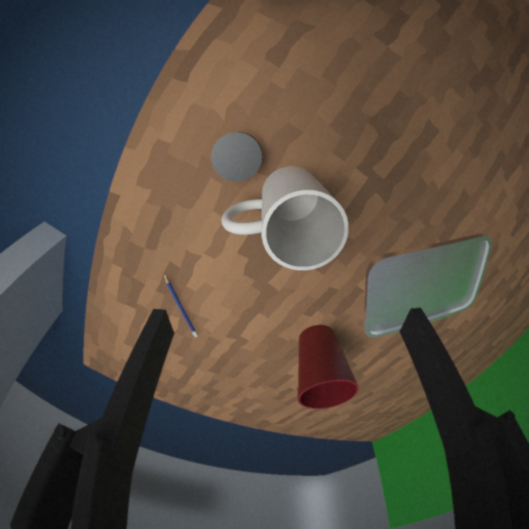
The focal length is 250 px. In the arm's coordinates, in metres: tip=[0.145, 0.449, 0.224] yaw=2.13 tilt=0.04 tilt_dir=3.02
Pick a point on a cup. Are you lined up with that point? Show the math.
Cup: pixel (322, 368)
Going straight down, the gripper lands at: (273, 196)
Gap right in the picture ≈ 0.063 m
Gap up in the picture ≈ -0.194 m
Picture right, in the arm's axes = (cos(yaw), sin(yaw)) = (cos(2.13), sin(2.13)) = (-0.531, 0.848)
Picture up, in the arm's axes = (-sin(yaw), cos(yaw)) = (-0.848, -0.531)
Move = gap right · picture right + gap up · picture up = 0.063 · (-0.531, 0.848) + (-0.194) · (-0.848, -0.531) = (0.131, 0.156) m
Target = tip + move = (0.145, 0.449) + (0.131, 0.156) = (0.276, 0.605) m
Distance to move = √(0.131² + 0.156²) = 0.204 m
Lined up (within 0.02 m)? 0.204 ≥ 0.02, so no
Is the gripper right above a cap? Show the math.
Cap: pixel (236, 156)
Going straight down, the gripper lands at: (273, 196)
Gap right in the picture ≈ -0.037 m
Gap up in the picture ≈ 0.048 m
Picture right, in the arm's axes = (cos(yaw), sin(yaw)) = (cos(2.13), sin(2.13)) = (-0.531, 0.848)
Picture up, in the arm's axes = (-sin(yaw), cos(yaw)) = (-0.848, -0.531)
Move = gap right · picture right + gap up · picture up = -0.037 · (-0.531, 0.848) + 0.048 · (-0.848, -0.531) = (-0.021, -0.057) m
Target = tip + move = (0.145, 0.449) + (-0.021, -0.057) = (0.124, 0.392) m
Distance to move = √((-0.021)² + (-0.057)²) = 0.061 m
Lined up (within 0.02 m)? 0.061 ≥ 0.02, so no
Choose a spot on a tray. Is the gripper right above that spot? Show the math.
Tray: pixel (423, 282)
Going straight down, the gripper lands at: (273, 196)
Gap right in the picture ≈ 0.239 m
Gap up in the picture ≈ -0.125 m
Picture right, in the arm's axes = (cos(yaw), sin(yaw)) = (cos(2.13), sin(2.13)) = (-0.531, 0.848)
Picture up, in the arm's axes = (-sin(yaw), cos(yaw)) = (-0.848, -0.531)
Move = gap right · picture right + gap up · picture up = 0.239 · (-0.531, 0.848) + (-0.125) · (-0.848, -0.531) = (-0.021, 0.269) m
Target = tip + move = (0.145, 0.449) + (-0.021, 0.269) = (0.124, 0.718) m
Distance to move = √((-0.021)² + 0.269²) = 0.270 m
Lined up (within 0.02 m)? 0.270 ≥ 0.02, so no
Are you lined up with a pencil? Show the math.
Pencil: pixel (180, 307)
Going straight down, the gripper lands at: (273, 196)
Gap right in the picture ≈ -0.133 m
Gap up in the picture ≈ -0.158 m
Picture right, in the arm's axes = (cos(yaw), sin(yaw)) = (cos(2.13), sin(2.13)) = (-0.531, 0.848)
Picture up, in the arm's axes = (-sin(yaw), cos(yaw)) = (-0.848, -0.531)
Move = gap right · picture right + gap up · picture up = -0.133 · (-0.531, 0.848) + (-0.158) · (-0.848, -0.531) = (0.205, -0.029) m
Target = tip + move = (0.145, 0.449) + (0.205, -0.029) = (0.350, 0.420) m
Distance to move = √(0.205² + (-0.029)²) = 0.207 m
Lined up (within 0.02 m)? 0.207 ≥ 0.02, so no
